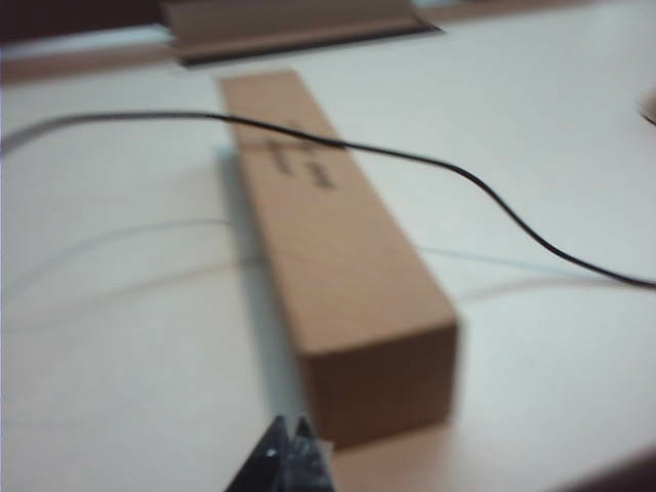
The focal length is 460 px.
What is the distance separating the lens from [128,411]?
22.8cm

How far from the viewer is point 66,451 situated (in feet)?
0.700

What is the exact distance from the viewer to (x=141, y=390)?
23.8 centimetres

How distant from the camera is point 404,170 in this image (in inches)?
15.56

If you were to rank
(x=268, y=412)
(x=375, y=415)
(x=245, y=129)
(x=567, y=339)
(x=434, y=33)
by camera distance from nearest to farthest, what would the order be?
(x=375, y=415)
(x=268, y=412)
(x=567, y=339)
(x=245, y=129)
(x=434, y=33)

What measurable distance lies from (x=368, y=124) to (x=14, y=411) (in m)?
0.364

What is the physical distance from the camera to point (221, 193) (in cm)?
37.4

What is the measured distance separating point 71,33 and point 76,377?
1.919 feet

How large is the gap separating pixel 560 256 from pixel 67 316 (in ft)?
1.004

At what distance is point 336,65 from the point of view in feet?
1.953

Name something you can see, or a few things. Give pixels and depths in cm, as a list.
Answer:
- cardboard box [338, 267]: 20.4 cm

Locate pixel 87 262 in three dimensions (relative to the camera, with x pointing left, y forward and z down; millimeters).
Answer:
(167, 313, 10)

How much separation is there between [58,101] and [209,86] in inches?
6.55

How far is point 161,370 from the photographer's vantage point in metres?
0.246

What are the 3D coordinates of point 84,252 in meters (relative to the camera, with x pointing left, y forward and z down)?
(0.173, 0.321, 0.004)

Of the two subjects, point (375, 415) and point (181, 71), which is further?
point (181, 71)

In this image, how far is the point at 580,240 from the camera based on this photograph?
317 millimetres

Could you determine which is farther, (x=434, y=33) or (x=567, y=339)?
(x=434, y=33)
